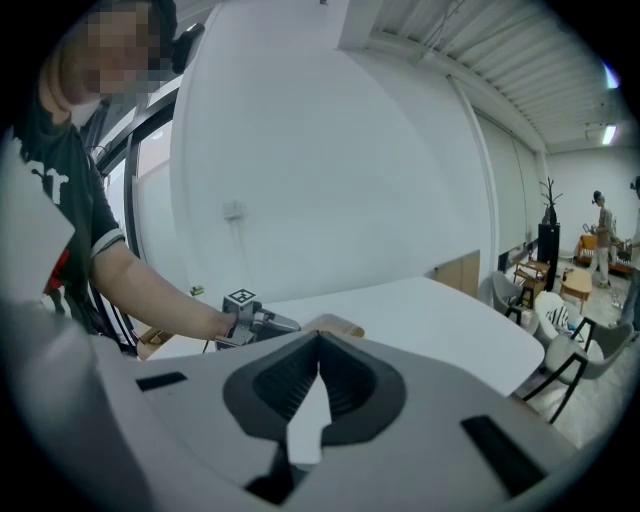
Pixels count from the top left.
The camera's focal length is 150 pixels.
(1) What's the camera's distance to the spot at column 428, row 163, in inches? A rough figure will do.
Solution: 30 in
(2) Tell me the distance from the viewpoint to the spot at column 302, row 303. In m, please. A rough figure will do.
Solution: 0.67 m
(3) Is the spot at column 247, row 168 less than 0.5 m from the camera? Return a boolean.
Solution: false
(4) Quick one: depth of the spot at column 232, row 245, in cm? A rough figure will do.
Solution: 72 cm
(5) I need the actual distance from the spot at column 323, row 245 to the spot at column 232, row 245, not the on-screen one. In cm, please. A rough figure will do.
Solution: 48 cm
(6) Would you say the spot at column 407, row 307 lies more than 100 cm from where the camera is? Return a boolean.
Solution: false
